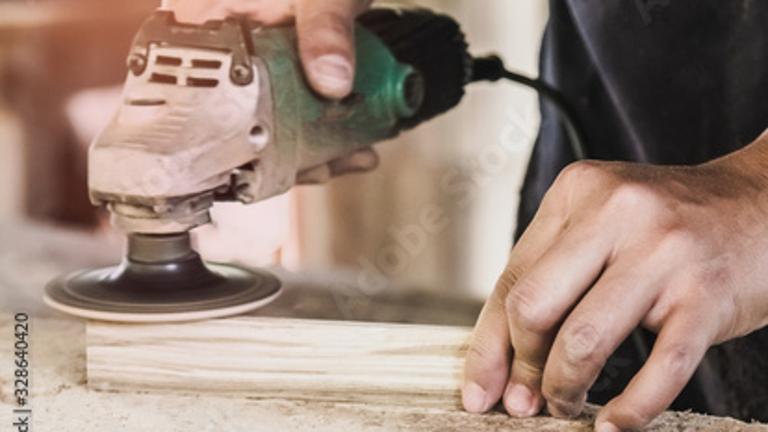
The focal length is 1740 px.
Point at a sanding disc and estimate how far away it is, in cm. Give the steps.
Location: (162, 286)
Edges: (45, 290), (279, 282)
Apparent size = sqrt((279 - 45)^2 + (290 - 282)^2) = 234 px
True size: about 10.5 cm
Depth = focal length * true size / apparent size = 1740 * 10.5 / 234 = 78.1 cm
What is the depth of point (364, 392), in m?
0.709
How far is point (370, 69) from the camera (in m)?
0.896
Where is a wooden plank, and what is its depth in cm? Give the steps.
Location: (281, 358)
Edges: (88, 355), (462, 366)
Apparent size = sqrt((462 - 88)^2 + (366 - 355)^2) = 374 px
True size: about 15.4 cm
Depth = focal length * true size / apparent size = 1740 * 15.4 / 374 = 71.6 cm
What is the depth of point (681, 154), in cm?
88.1
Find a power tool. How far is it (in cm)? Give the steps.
Location: (242, 145)
Edges: (45, 297), (446, 15)
Apparent size = sqrt((446 - 45)^2 + (297 - 15)^2) = 490 px
True size: about 22.4 cm
Depth = focal length * true size / apparent size = 1740 * 22.4 / 490 = 79.5 cm
